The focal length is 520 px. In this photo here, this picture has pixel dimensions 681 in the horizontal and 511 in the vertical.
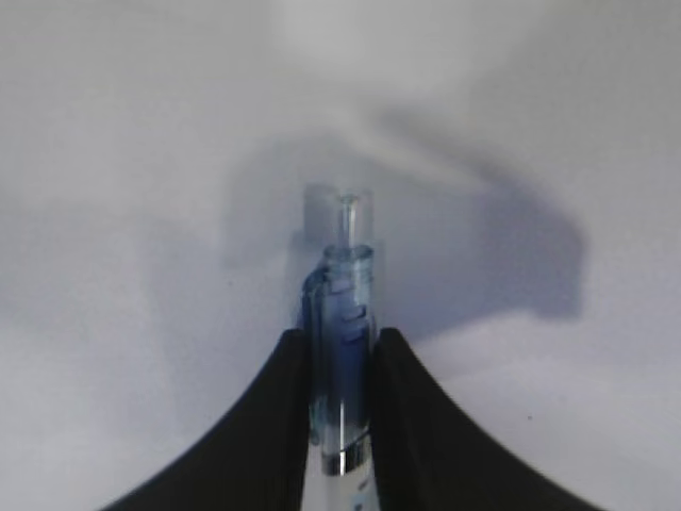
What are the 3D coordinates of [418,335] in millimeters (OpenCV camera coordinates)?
(18, 24, 123)

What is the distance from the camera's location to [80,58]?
0.108 m

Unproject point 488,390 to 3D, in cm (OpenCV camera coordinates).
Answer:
(3.5, 3.7, 12.6)

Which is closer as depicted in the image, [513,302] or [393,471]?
[393,471]

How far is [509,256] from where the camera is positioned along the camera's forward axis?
11.9cm

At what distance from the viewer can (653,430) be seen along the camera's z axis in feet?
0.421

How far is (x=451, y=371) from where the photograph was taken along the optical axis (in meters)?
0.125

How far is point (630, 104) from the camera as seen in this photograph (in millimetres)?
111

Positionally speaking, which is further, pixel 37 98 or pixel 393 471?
pixel 37 98

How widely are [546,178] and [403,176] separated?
0.031 m

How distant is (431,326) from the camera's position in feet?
0.403

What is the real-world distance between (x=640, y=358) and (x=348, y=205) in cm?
7.8

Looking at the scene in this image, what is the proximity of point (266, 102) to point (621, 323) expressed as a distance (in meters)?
0.095

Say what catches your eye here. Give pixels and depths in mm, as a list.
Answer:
- pen [344, 302]: 112 mm

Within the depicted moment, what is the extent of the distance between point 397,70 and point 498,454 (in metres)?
0.075

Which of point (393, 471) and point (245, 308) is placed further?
point (245, 308)

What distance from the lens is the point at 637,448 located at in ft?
0.425

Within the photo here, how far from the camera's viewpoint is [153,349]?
0.124 meters
